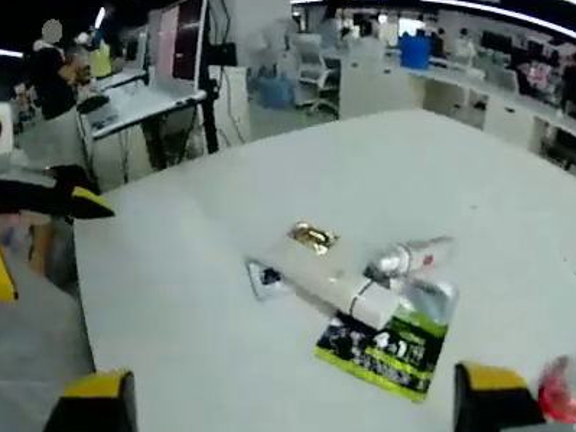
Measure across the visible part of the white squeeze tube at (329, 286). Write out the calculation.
Real size ~ 3.6 cm
Opposite edges: (323, 299), (339, 268)
Apparent size = sqrt((339 - 323)**2 + (299 - 268)**2) = 35 px
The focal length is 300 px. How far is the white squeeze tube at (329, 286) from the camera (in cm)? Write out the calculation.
Distance = focal length * real size / apparent size = 300 * 3.6 / 35 = 30.9 cm
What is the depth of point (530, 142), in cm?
166.9
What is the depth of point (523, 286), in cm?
31.8
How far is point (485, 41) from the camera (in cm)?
364.7
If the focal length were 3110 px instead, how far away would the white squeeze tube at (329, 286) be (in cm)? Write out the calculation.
Distance = focal length * real size / apparent size = 3110 * 3.6 / 35 = 319.9 cm
